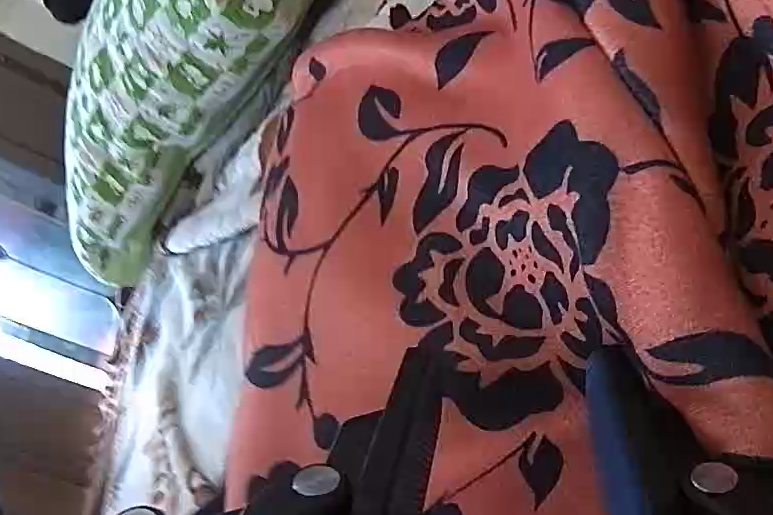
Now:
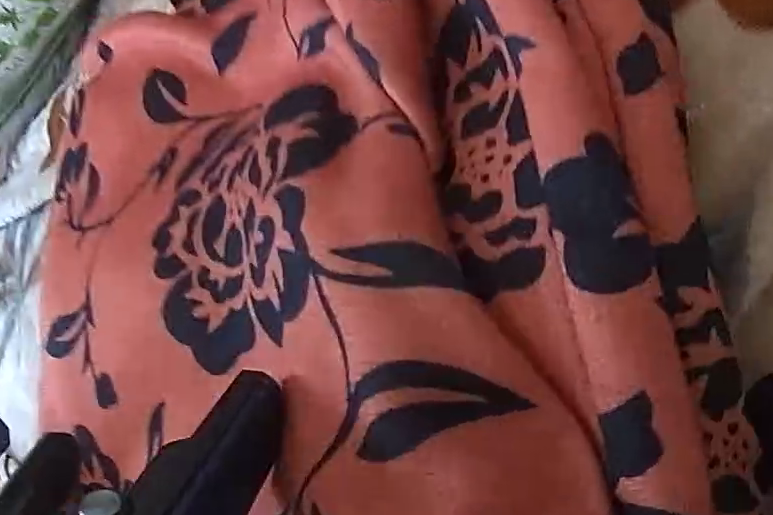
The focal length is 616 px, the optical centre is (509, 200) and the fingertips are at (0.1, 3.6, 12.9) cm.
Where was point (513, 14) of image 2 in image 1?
out of view
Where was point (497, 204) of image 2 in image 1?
out of view
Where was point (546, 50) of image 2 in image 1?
out of view
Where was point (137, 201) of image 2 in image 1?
[356, 227]
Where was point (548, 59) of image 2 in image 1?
out of view
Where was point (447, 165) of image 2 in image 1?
[742, 215]
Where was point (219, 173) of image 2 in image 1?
[482, 224]
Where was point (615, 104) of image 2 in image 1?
out of view
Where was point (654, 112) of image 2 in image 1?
out of view
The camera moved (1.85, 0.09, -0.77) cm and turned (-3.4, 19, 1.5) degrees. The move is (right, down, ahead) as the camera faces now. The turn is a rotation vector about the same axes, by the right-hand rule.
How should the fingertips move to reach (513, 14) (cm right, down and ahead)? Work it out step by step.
In image 1: out of view, so can't triangulate
Depth by eye ≈ 11.5 cm
Right of the camera = (x - centre x) · depth / focal length = (513 - 509) · 11.5 / 616 = 0.1 cm
Down from the camera = (y - centre y) · depth / focal length = (14 - 200) · 11.5 / 616 = -3.5 cm
Offset = (right, down, depth) - fingertips = (0.1, -3.5, 11.5) - (0.1, 3.6, 12.9) = (0.0, -7.1, -1.4) cm
If I closed now, would that point be between the fingertips? no
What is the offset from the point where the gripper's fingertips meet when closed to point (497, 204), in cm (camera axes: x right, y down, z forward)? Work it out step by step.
In image 1: out of view, so can't triangulate
Depth by eye ≈ 11.0 cm
Right of the camera = (x - centre x) · depth / focal length = (497 - 509) · 11.0 / 616 = -0.2 cm
Down from the camera = (y - centre y) · depth / focal length = (204 - 200) · 11.0 / 616 = 0.1 cm
Offset = (right, down, depth) - fingertips = (-0.2, 0.1, 11.0) - (0.1, 3.6, 12.9) = (-0.3, -3.5, -1.9) cm
If I closed now, would that point be between the fingertips? no
